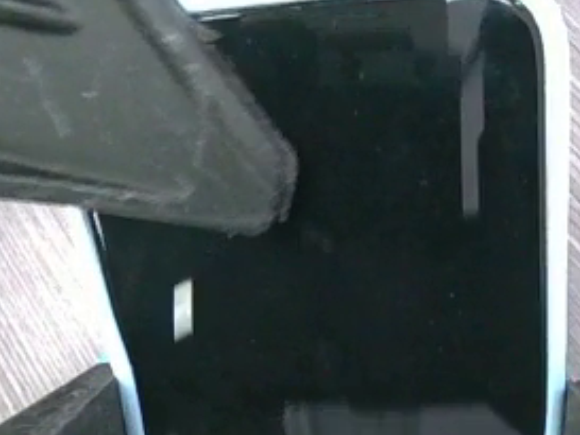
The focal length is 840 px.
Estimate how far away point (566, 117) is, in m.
0.12
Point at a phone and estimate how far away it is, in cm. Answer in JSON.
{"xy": [345, 374], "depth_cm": 13.6}
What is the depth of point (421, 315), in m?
0.13
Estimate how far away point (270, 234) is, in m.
0.13
